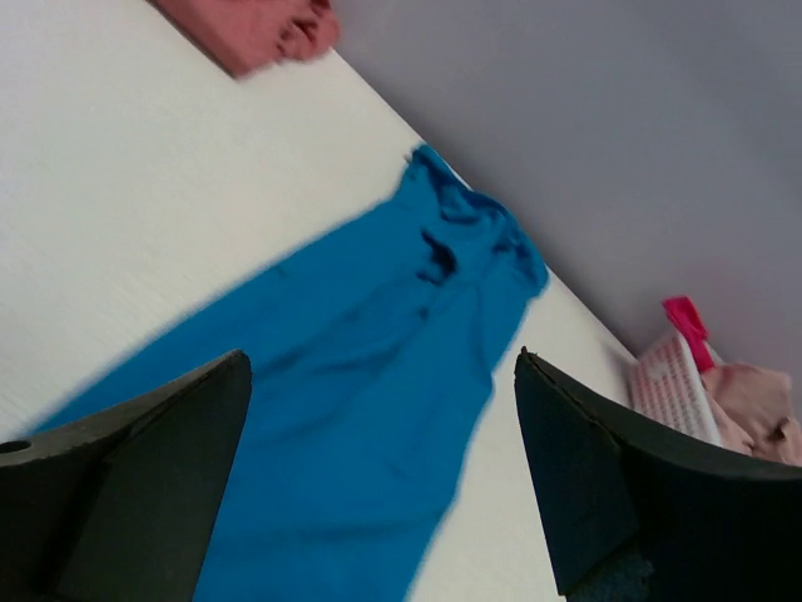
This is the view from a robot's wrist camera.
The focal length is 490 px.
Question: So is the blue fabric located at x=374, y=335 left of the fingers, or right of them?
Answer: The blue fabric located at x=374, y=335? left.

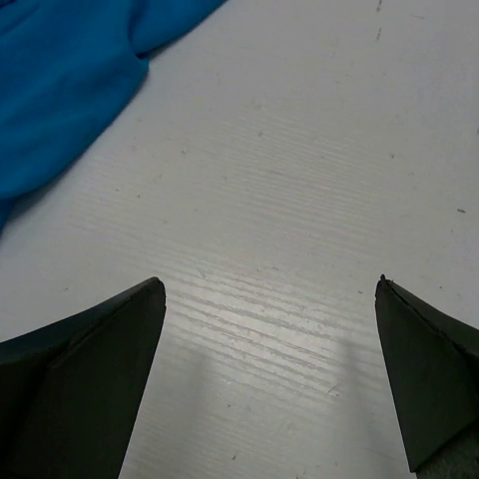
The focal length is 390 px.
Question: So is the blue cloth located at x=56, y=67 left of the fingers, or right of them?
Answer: The blue cloth located at x=56, y=67? left.

